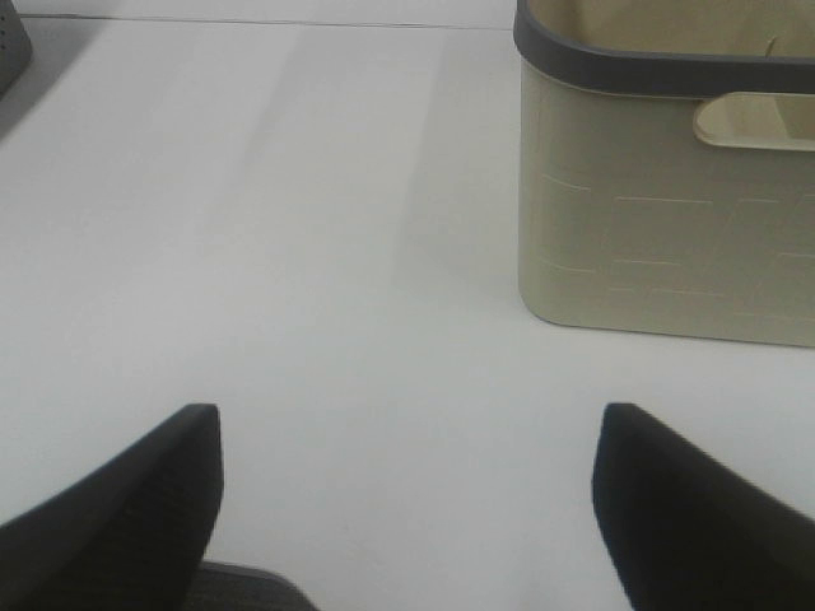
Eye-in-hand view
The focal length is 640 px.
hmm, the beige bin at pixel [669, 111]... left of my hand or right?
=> Going by the photo, right.
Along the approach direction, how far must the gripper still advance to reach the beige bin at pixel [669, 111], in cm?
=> The beige bin at pixel [669, 111]: 18.2 centimetres.
